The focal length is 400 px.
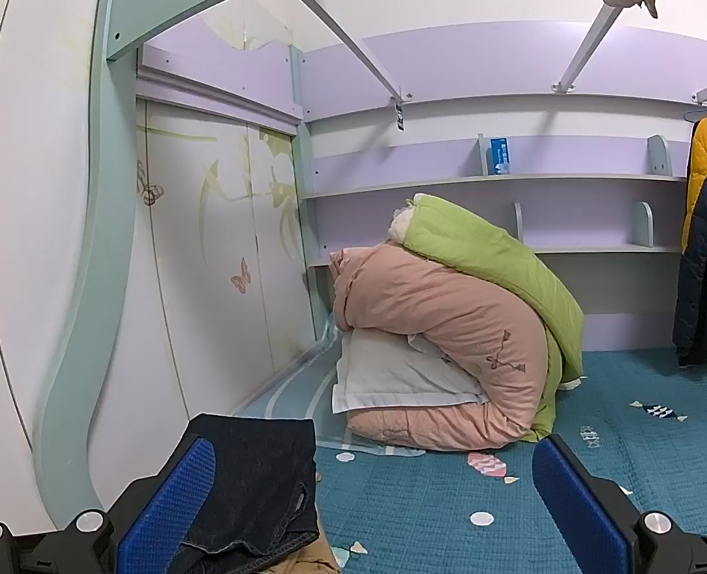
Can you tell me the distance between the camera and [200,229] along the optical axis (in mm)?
894

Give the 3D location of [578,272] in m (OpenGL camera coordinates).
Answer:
(0.757, 0.064, -1.197)

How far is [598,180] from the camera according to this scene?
1.09m

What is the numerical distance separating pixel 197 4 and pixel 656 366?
4.897 feet

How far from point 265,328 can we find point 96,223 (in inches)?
25.34

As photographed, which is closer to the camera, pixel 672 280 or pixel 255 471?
pixel 255 471

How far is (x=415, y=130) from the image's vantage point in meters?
1.29

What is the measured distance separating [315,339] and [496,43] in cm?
124.5

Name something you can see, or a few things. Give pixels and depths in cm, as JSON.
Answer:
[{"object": "teal quilted mattress", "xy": [504, 558], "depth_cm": 48.2}]

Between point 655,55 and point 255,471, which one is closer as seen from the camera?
point 255,471

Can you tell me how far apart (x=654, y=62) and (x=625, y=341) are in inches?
40.49

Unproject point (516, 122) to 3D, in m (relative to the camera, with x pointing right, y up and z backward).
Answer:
(0.535, 0.564, -1.185)

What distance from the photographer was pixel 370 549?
1.805ft

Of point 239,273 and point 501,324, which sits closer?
point 501,324

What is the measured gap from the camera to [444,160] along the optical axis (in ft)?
4.14

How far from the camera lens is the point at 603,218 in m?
1.11

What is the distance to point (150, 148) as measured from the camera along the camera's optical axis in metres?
0.73

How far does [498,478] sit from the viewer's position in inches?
27.08
